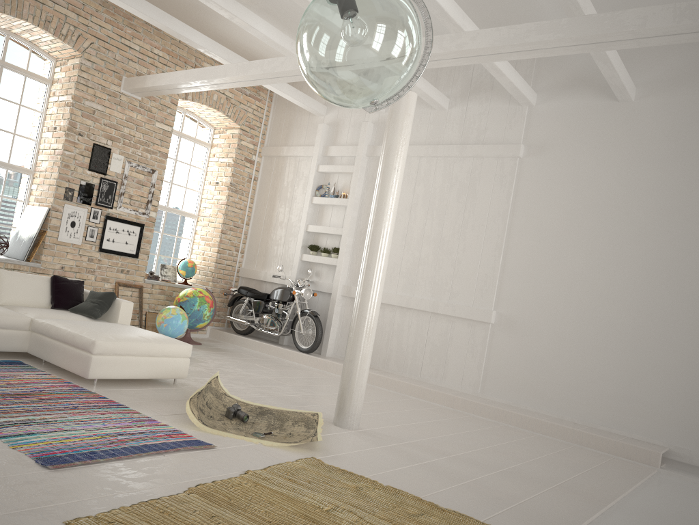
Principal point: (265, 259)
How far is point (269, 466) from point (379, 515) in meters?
0.81

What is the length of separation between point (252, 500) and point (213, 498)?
0.73 feet

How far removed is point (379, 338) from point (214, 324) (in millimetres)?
3060

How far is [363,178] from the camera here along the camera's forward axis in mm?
9660

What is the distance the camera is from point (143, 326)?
376 inches

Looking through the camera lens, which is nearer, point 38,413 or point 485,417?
point 38,413

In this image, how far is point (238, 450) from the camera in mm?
4151

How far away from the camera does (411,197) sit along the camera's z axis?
29.8 feet

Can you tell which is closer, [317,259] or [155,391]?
[155,391]

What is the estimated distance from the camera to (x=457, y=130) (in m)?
8.77

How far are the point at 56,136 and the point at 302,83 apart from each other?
14.8 ft

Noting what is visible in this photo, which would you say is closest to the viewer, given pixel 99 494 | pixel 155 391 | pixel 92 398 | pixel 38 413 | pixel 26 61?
pixel 99 494

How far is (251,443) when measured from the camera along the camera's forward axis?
4384 mm

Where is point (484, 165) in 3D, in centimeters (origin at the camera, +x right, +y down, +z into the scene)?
(304, -130, 842)

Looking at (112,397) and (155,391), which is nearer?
(112,397)

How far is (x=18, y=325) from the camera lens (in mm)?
5777

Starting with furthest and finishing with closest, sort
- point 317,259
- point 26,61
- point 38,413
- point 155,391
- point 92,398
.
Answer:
point 317,259 > point 26,61 > point 155,391 > point 92,398 > point 38,413

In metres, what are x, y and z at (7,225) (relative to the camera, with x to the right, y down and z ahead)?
(-3.59, -0.47, 8.45)

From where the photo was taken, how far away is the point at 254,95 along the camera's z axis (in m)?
10.8

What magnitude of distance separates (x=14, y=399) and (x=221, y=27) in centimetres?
661

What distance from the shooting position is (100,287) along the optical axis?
889 cm

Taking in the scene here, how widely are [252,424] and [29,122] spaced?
5781mm

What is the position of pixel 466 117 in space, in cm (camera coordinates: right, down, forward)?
(287, -202, 869)
